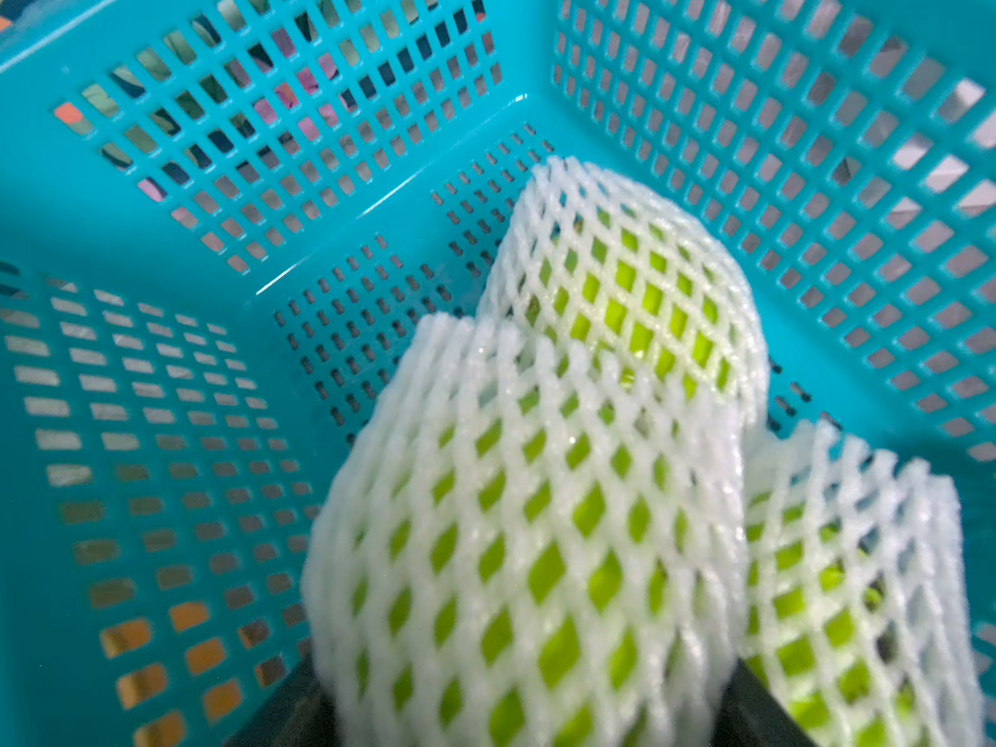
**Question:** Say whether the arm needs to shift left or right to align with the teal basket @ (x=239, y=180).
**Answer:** Left.

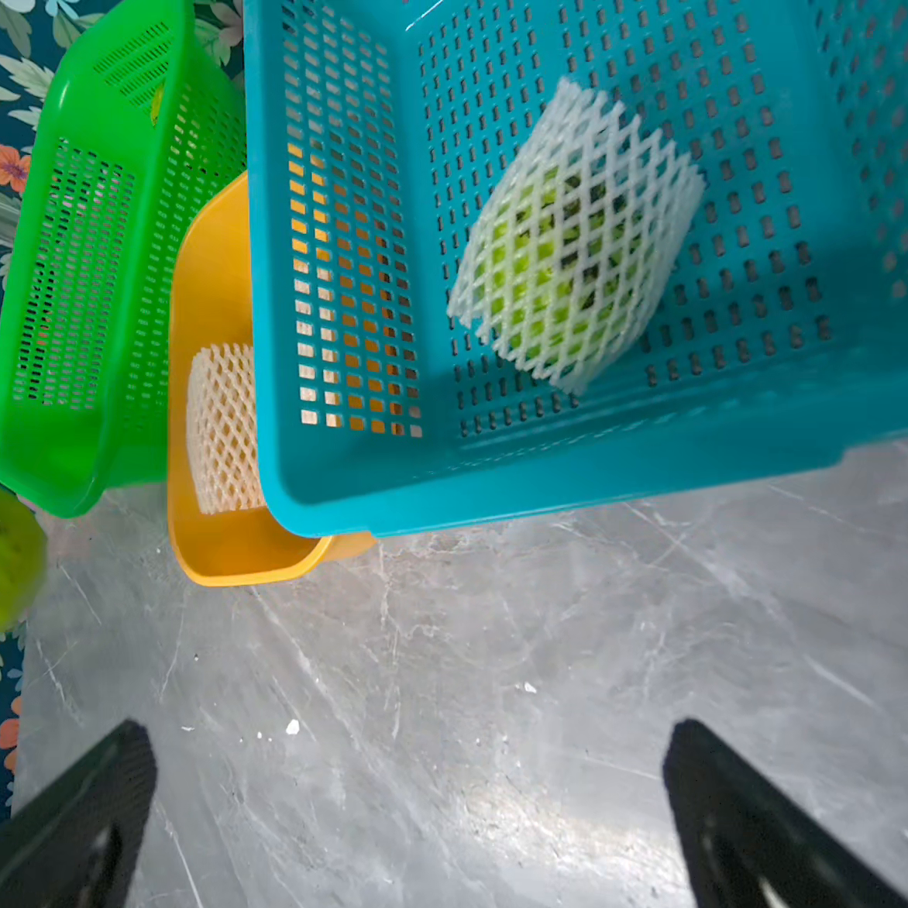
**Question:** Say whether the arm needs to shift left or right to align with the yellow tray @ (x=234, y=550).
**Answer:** Left.

